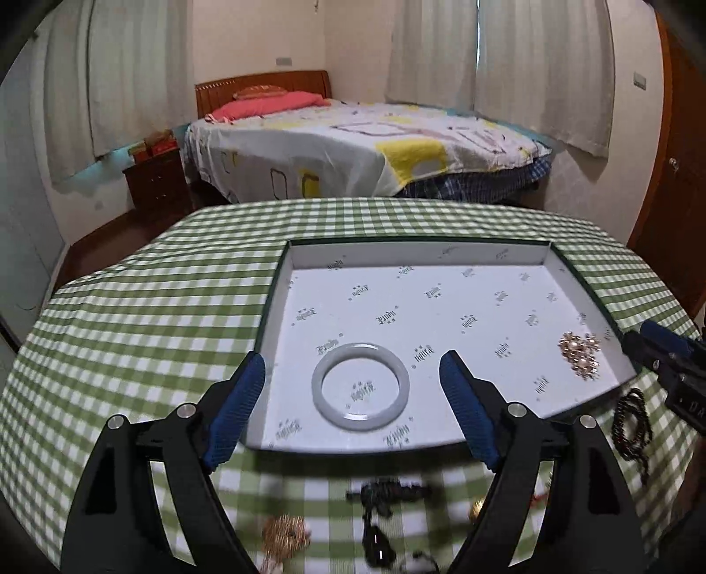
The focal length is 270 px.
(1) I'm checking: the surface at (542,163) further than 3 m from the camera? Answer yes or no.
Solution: No
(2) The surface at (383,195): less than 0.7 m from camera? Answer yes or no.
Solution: Yes
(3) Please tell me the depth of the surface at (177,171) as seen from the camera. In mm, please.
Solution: 1540
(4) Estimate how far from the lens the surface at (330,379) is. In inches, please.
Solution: 7.6
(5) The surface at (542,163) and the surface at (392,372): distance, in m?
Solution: 1.561
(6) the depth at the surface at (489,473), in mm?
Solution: 131
